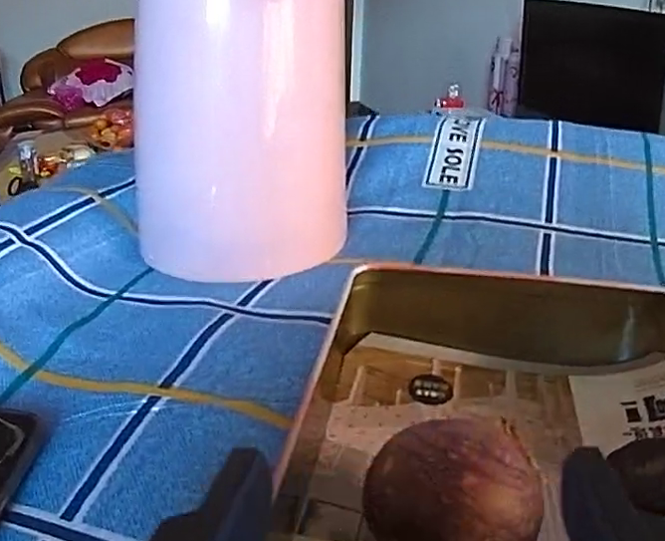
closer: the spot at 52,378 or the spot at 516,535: spot at 516,535
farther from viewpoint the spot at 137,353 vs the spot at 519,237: spot at 519,237
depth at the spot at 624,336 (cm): 25
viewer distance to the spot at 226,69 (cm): 31
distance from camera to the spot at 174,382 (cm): 25
